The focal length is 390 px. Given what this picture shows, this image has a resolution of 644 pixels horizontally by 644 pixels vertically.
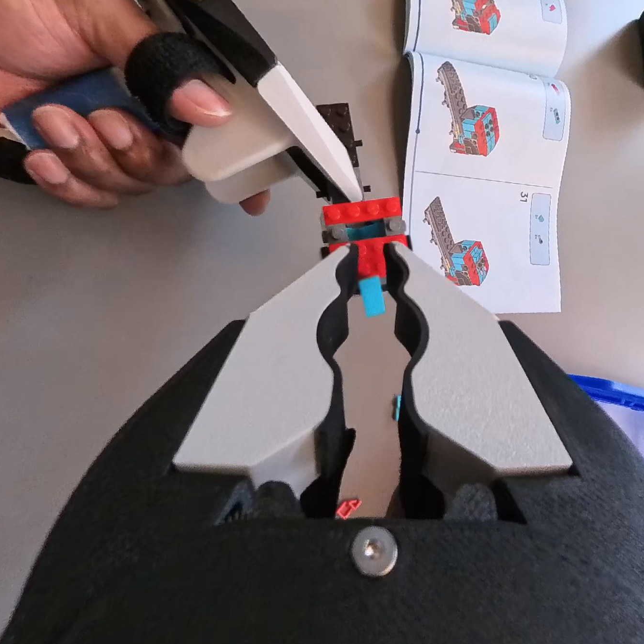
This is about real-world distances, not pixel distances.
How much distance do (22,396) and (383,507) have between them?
21.9 centimetres

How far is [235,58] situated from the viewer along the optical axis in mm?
153

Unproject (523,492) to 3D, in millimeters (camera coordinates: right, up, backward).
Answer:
(33, -27, -61)

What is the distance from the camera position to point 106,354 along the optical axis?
0.243 metres

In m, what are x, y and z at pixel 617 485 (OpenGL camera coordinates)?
(0.048, -0.026, -0.059)

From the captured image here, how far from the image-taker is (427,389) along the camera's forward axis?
0.078 metres

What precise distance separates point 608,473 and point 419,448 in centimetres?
3.1

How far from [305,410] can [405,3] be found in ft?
1.019

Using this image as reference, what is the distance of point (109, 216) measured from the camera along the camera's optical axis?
0.791ft

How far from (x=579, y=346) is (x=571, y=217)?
10.3cm

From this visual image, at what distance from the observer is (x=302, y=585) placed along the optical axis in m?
0.052

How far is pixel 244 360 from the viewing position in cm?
8.8

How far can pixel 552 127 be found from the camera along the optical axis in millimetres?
254

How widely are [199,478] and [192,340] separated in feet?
0.622

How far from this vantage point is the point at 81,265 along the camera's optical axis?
0.788 feet

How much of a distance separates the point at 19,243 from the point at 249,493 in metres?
0.239

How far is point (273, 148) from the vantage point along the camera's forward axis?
0.168 m

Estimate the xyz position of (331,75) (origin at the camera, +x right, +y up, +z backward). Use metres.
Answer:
(0.008, 0.171, -0.253)
